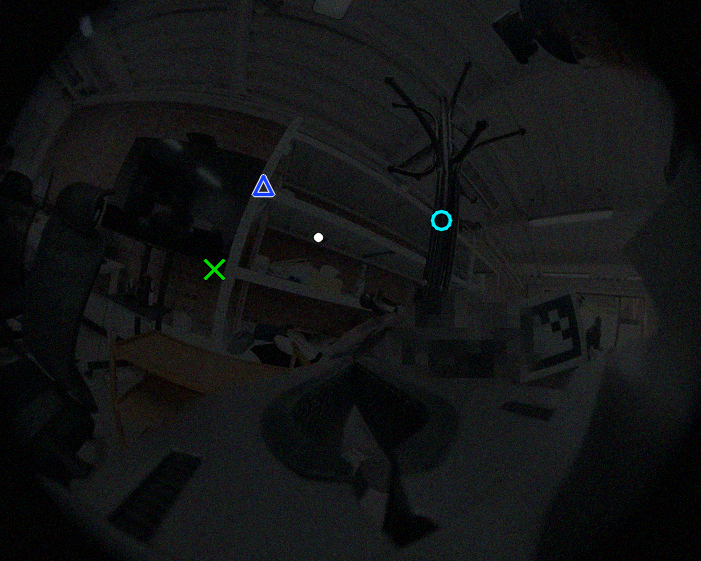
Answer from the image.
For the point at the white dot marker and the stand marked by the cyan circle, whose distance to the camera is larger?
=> The point at the white dot marker.
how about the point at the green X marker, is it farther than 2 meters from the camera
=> nope
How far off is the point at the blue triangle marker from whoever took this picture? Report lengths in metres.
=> Depth: 0.7 meters.
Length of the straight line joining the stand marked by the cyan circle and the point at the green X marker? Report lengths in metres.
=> I'd say 1.5 meters.
